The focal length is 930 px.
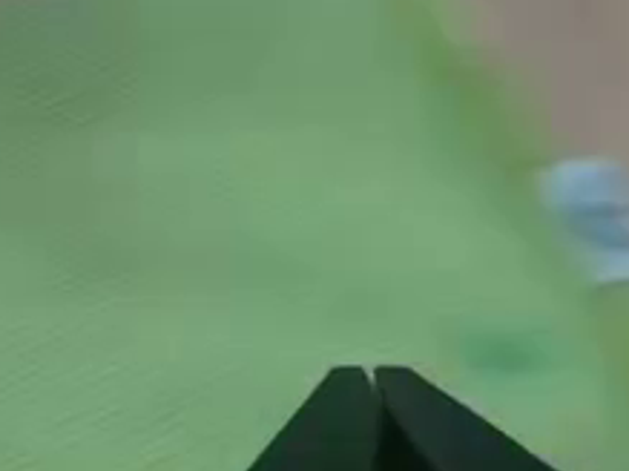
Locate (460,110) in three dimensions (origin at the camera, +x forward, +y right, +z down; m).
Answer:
(0.171, 0.026, -0.023)

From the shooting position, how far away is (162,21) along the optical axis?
0.18 m

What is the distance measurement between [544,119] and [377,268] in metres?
0.04

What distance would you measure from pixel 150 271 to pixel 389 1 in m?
0.07

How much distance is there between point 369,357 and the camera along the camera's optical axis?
0.16 metres

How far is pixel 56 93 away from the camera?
181 mm

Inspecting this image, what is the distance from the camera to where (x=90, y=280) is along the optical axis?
6.61 inches

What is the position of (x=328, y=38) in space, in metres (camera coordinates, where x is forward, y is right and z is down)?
(0.179, 0.003, -0.037)

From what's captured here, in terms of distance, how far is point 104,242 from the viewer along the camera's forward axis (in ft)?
0.56

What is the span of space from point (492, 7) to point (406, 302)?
0.196ft

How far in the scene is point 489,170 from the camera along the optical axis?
0.17 meters

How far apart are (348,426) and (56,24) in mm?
129

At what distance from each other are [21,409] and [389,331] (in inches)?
2.58

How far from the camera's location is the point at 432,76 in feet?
0.57

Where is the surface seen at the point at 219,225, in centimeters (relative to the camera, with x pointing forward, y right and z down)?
(16.8, -1.7, -0.2)

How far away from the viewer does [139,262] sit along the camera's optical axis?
16.8cm

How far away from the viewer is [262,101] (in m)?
0.18
